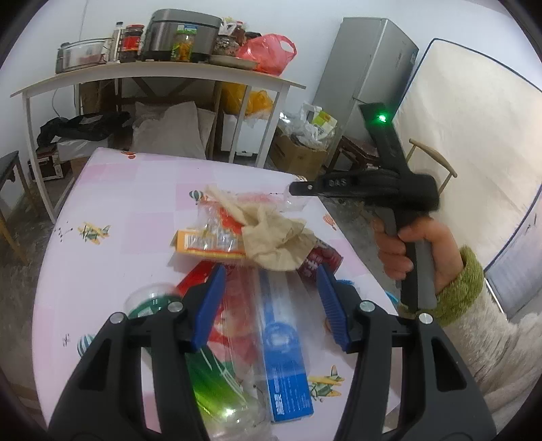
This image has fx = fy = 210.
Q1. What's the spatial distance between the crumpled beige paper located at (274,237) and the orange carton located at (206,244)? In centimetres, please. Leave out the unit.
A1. 8.2

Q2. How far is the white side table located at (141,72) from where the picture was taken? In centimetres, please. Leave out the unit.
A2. 44.7

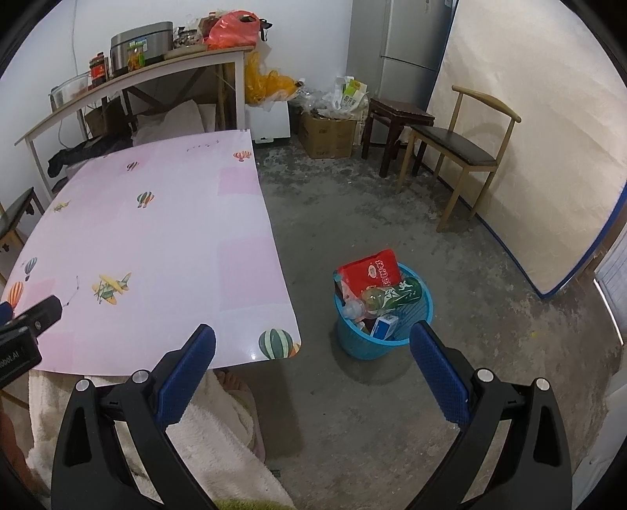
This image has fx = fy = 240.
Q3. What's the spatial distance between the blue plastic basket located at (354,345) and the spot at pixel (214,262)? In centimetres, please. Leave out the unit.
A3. 44.6

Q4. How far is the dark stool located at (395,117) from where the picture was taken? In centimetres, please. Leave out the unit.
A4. 109.4

